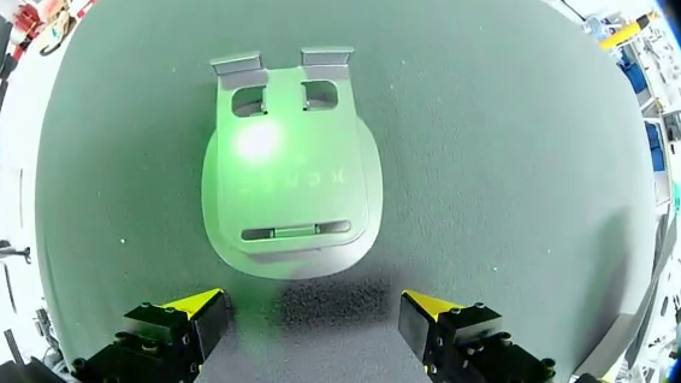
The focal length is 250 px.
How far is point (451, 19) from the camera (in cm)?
12.6
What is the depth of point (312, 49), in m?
0.085
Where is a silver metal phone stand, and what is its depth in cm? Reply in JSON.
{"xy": [289, 178], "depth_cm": 9.5}
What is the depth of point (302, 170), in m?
0.096
